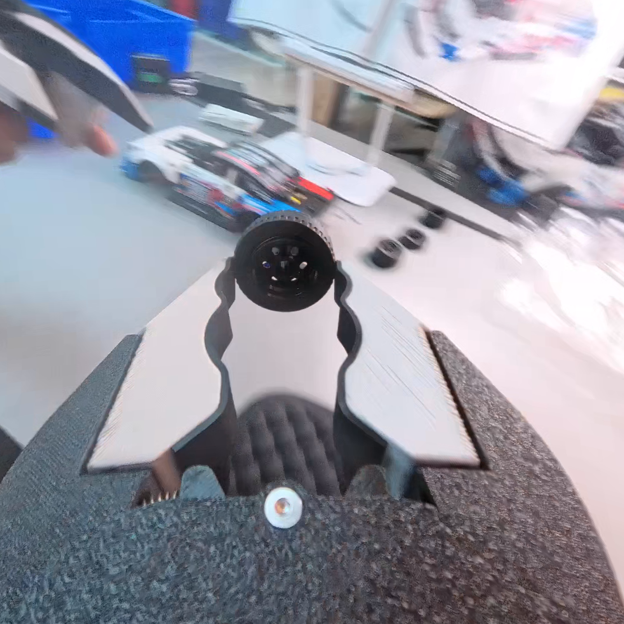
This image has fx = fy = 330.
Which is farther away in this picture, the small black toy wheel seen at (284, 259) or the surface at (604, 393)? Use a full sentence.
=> Comparing how far the small black toy wheel seen at (284, 259) and the surface at (604, 393) are from the camera, the farther is the surface at (604, 393).
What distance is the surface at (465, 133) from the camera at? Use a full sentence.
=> Relative to the camera, the surface at (465, 133) sits at a depth of 593 millimetres.
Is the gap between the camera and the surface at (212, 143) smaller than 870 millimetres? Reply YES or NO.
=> YES
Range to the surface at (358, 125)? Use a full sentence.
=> The z-distance from the camera to the surface at (358, 125) is 3009 millimetres.
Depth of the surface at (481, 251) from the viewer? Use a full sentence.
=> Measured from the camera, the surface at (481, 251) is 529 millimetres away.
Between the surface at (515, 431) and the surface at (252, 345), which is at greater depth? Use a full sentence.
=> Comparing how far the surface at (515, 431) and the surface at (252, 345) are from the camera, the farther is the surface at (252, 345).
